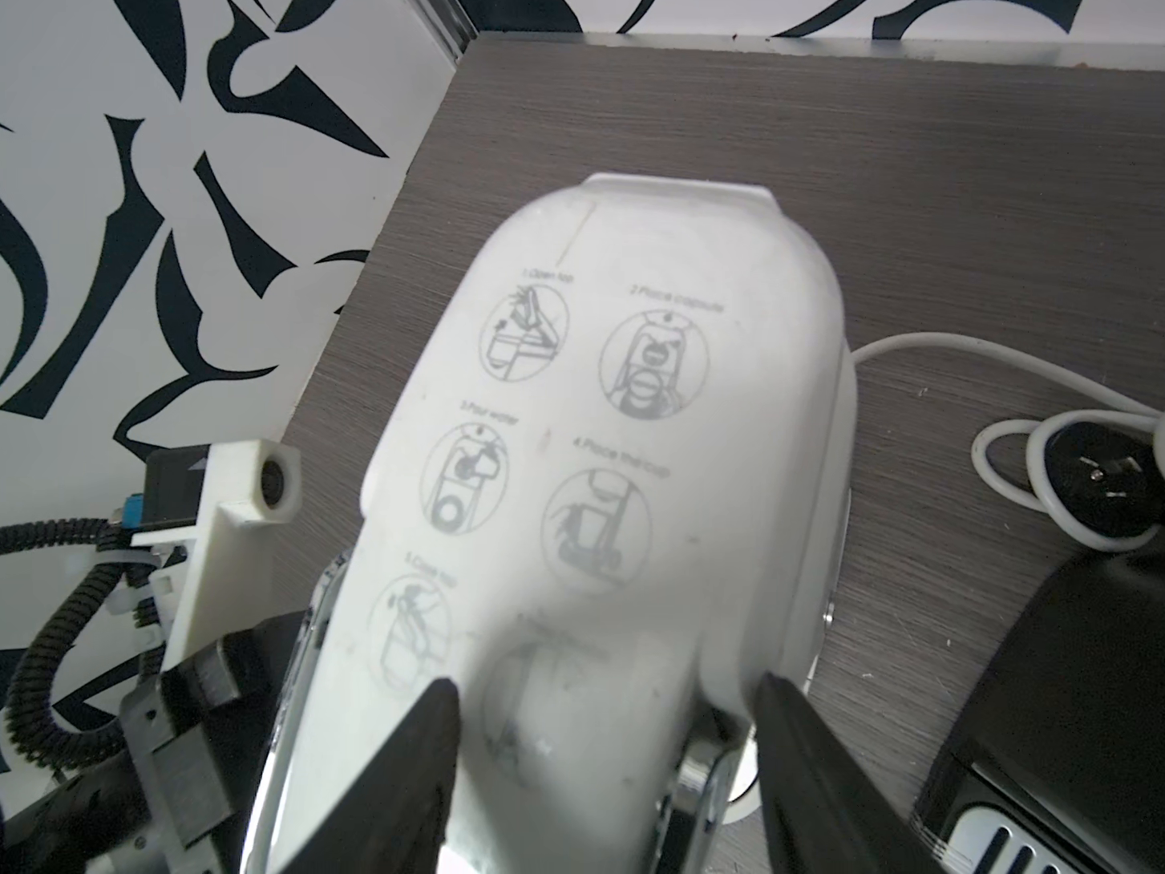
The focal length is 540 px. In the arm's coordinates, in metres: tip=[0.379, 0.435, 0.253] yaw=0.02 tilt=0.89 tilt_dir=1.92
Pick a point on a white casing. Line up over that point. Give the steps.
White casing: at (608, 601)
Where the gripper would land: (623, 705)
Error right in the image ≈ -0.001 m
Error up in the image ≈ 0.016 m
Image right, in the arm's axes = (cos(yaw), sin(yaw)) = (cos(0.02), sin(0.02)) = (1.000, 0.020)
Image up, in the arm's axes = (-sin(yaw), cos(yaw)) = (-0.020, 1.000)
Move = error right × image right + error up × image up = -0.001 × (1.000, 0.020) + 0.016 × (-0.020, 1.000) = (-0.001, 0.016) m
Goal = tip + move = (0.379, 0.435) + (-0.001, 0.016) = (0.378, 0.451) m
Distance to move = √((-0.001)² + 0.016²) = 0.016 m
Already lined up (within 0.02 m)? 0.016 < 0.02, so yes
